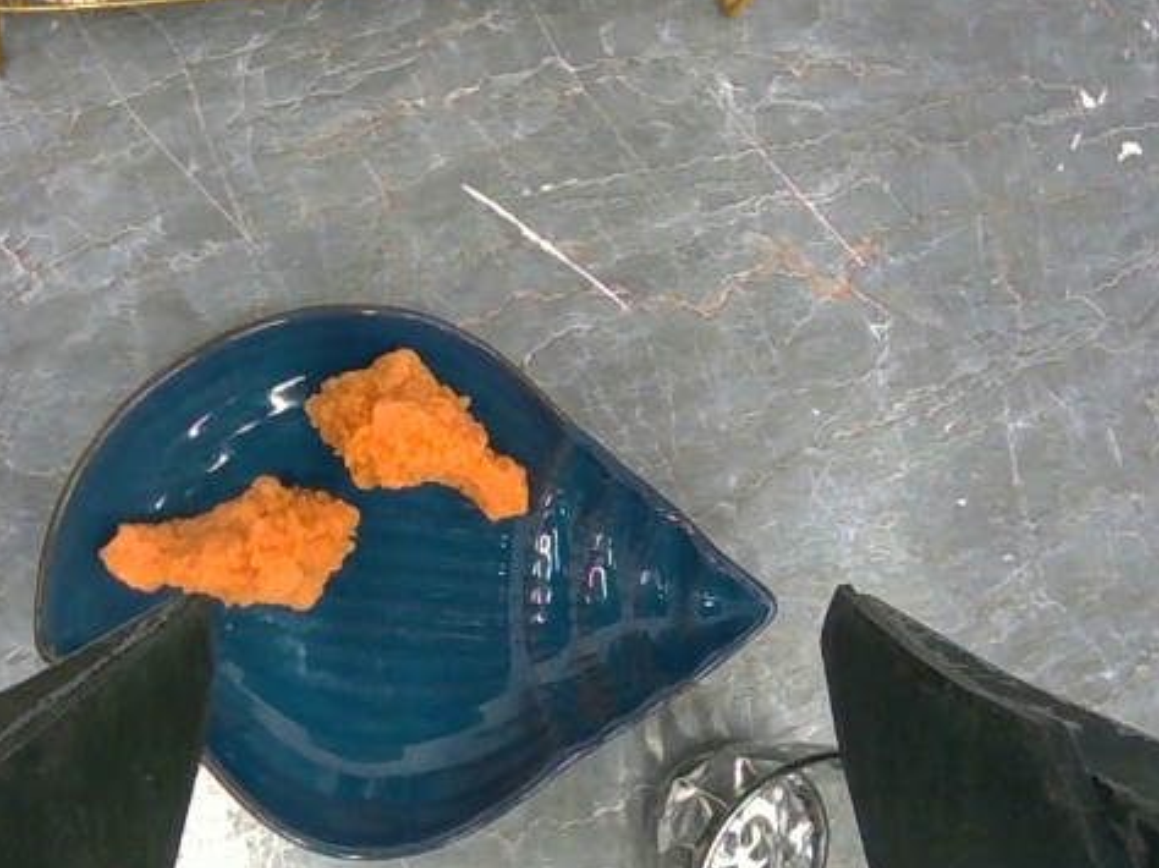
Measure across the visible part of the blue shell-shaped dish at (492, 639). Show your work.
Actual size ~ 14.7 cm
Edges: (215, 773), (545, 399)
Size in pixels = sqrt((545 - 215)**2 + (773 - 399)**2) = 499 px
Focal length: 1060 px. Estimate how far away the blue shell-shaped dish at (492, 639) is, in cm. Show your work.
Distance = focal length * actual size / size in pixels = 1060 * 14.7 / 499 = 31.2 cm
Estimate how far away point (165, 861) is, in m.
0.128
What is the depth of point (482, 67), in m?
0.364
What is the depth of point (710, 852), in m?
0.298
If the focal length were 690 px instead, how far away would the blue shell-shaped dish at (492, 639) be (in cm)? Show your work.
Distance = focal length * actual size / size in pixels = 690 * 14.7 / 499 = 20.3 cm
